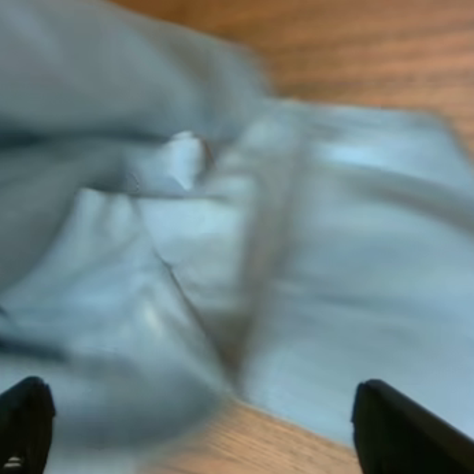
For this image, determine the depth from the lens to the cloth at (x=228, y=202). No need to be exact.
11 inches
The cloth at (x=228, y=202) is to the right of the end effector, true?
yes
